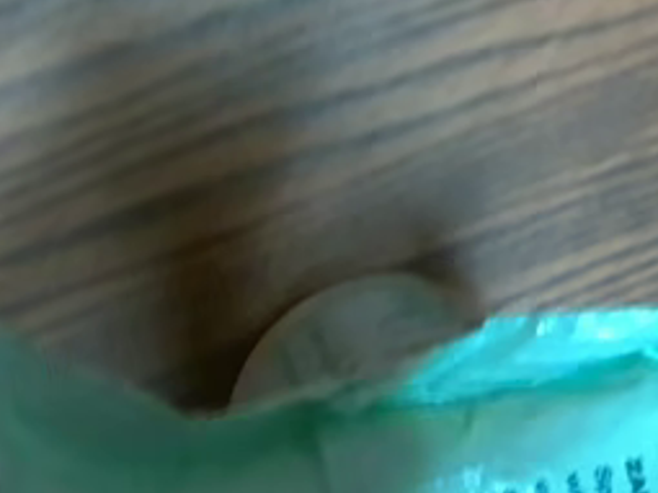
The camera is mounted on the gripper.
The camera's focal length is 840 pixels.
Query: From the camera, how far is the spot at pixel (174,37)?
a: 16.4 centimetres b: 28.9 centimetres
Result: a
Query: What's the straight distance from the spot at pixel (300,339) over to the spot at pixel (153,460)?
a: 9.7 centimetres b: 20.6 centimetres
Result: a
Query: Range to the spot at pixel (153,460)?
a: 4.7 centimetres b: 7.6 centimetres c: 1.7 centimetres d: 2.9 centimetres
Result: b
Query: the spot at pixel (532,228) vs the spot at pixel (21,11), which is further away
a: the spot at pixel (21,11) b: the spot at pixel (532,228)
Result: b
